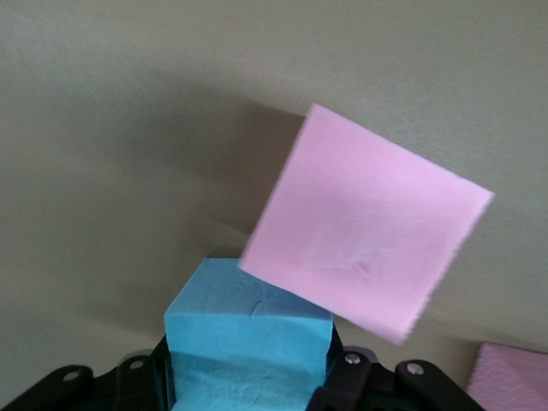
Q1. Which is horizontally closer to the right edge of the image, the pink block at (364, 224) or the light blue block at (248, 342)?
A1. The pink block

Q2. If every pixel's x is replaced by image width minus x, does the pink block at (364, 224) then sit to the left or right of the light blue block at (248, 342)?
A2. Left

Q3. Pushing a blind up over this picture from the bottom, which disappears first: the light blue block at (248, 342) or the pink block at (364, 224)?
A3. The light blue block

